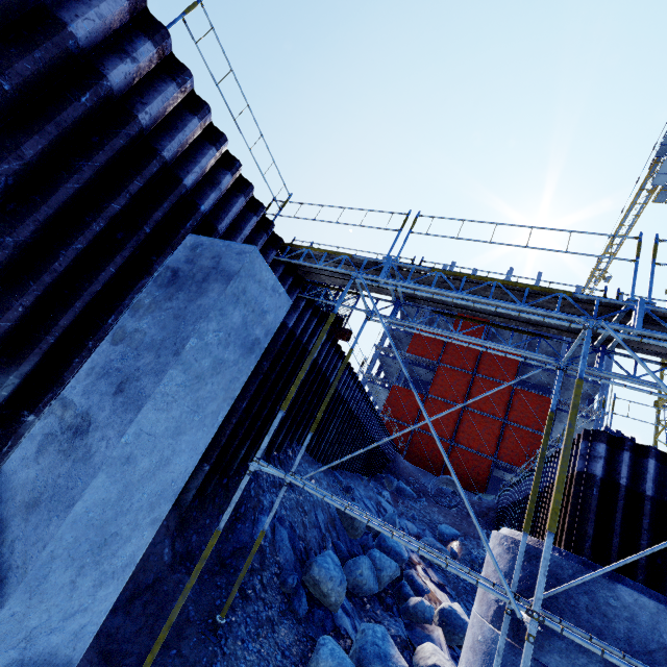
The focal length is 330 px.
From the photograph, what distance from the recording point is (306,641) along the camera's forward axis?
6.68m

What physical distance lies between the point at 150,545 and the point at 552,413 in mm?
7942

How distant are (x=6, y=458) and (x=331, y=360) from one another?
891cm

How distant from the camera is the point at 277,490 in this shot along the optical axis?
940cm

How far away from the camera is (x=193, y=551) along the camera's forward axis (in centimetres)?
702

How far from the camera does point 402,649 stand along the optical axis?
841 centimetres

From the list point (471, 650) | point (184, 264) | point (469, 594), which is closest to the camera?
point (184, 264)

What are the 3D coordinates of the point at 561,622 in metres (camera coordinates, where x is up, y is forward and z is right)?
(-3.96, 4.57, 3.12)

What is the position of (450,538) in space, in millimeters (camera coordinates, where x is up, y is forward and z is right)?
(-11187, 18219, 6405)

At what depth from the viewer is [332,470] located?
597 inches

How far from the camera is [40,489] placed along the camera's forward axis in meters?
1.59

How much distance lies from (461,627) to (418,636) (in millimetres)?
1839

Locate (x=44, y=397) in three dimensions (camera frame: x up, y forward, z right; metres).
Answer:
(-0.86, 4.50, -3.90)

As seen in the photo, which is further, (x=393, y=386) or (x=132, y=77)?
(x=393, y=386)

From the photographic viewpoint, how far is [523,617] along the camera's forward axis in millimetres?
3885

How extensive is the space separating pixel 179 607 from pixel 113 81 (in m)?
7.04

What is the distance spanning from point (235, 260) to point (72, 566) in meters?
1.72

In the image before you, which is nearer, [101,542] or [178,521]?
[101,542]

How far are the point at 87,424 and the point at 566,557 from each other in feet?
23.7

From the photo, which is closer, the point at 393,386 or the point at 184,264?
the point at 184,264

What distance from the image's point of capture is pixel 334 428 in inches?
552

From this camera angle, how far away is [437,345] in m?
39.5

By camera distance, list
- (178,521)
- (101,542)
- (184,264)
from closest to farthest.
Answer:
(101,542) < (184,264) < (178,521)
